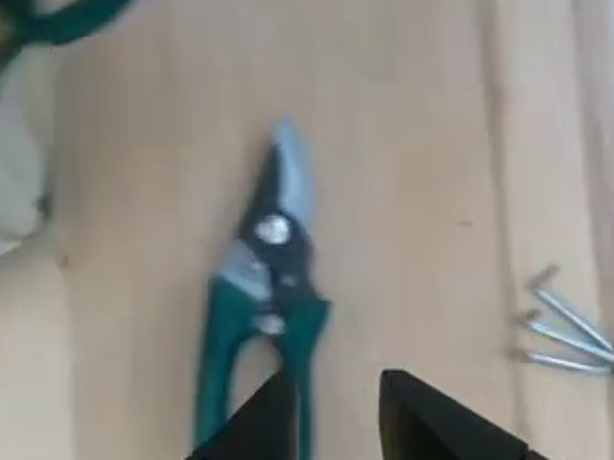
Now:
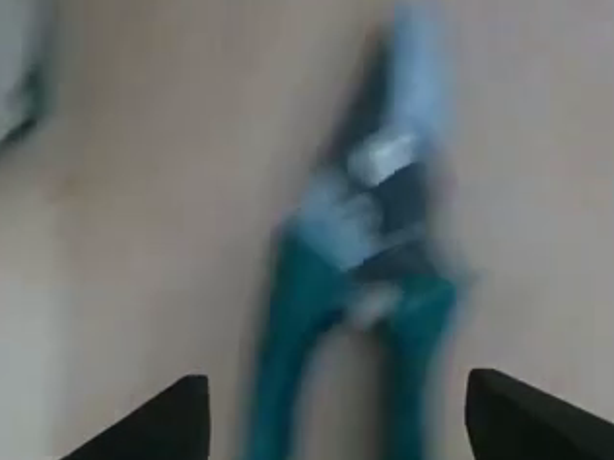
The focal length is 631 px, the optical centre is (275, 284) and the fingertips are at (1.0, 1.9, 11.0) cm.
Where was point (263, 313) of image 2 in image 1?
[205, 332]
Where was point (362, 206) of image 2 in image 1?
[265, 262]
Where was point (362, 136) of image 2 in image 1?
[263, 218]
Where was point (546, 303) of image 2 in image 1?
[382, 313]
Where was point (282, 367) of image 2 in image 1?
[219, 366]
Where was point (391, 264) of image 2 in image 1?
[284, 297]
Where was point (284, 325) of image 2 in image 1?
[217, 338]
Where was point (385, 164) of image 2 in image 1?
[281, 232]
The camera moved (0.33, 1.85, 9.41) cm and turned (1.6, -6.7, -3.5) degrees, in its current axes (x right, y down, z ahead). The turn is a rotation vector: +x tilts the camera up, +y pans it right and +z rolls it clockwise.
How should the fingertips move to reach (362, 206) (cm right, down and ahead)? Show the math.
Match in image 1: (265, 262)
Lens distortion: small
With the camera's turn undone = (265, 262) rotated by (-1.6, 6.7, 3.5) degrees = (340, 281)
Shift in y = 281 − 206 = 75 px
Pixels from centre = 281 − 284 = -3 px
Depth = (focal length × move down − pixels from centre × move ahead) / shift = (631 × 1.85 − (-3) × 9.41) / 75 = (1167.35 − (-28.23)) / 75 = 1195.58 / 75 = 15.9 cm
Right of the camera = (x − centre x) × depth / focal length = (362 − 275) × 15.9 / 631 = 2.2 cm
Down from the camera = (y − centre y) × depth / focal length = (206 − 284) × 15.9 / 631 = -2.0 cm
From the fingertips = (right, down, depth) − fingertips = (2.2, -2.0, 15.9) − (1.0, 1.9, 11.0) = (1.2, -3.9, 4.9) cm
Would closing now pinch that exact spot? no
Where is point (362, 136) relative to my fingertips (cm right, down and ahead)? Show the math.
Match in image 1: (263, 218)
Lens distortion: small
With the camera's turn undone = (263, 218) rotated by (-1.6, 6.7, 3.5) degrees = (340, 237)
Shift in y = 237 − 136 = 101 px
Pixels from centre = 237 − 284 = -47 px
Depth = (focal length × move down − pixels from centre × move ahead) / shift = (631 × 1.85 − (-47) × 9.41) / 101 = (1167.35 − (-442.27)) / 101 = 1609.62 / 101 = 15.9 cm
Right of the camera = (x − centre x) × depth / focal length = (362 − 275) × 15.9 / 631 = 2.2 cm
Down from the camera = (y − centre y) × depth / focal length = (136 − 284) × 15.9 / 631 = -3.7 cm
From the fingertips = (right, down, depth) − fingertips = (2.2, -3.7, 15.9) − (1.0, 1.9, 11.0) = (1.2, -5.6, 4.9) cm
Would closing now pinch that exact spot? no
